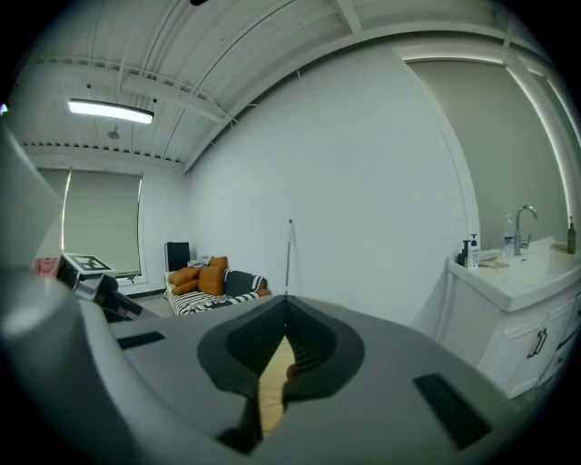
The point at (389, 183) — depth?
Roughly 661 millimetres
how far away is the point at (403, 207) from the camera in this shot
Roughly 625 millimetres
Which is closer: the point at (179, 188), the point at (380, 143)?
The point at (380, 143)
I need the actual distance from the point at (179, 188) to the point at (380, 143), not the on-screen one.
Roughly 3481 millimetres
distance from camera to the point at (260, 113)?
Roughly 1276 millimetres
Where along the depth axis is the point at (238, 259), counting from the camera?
Roughly 1454 millimetres
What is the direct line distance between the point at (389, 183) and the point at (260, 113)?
Roughly 1545 millimetres
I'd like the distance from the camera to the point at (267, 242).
Roughly 1190 millimetres
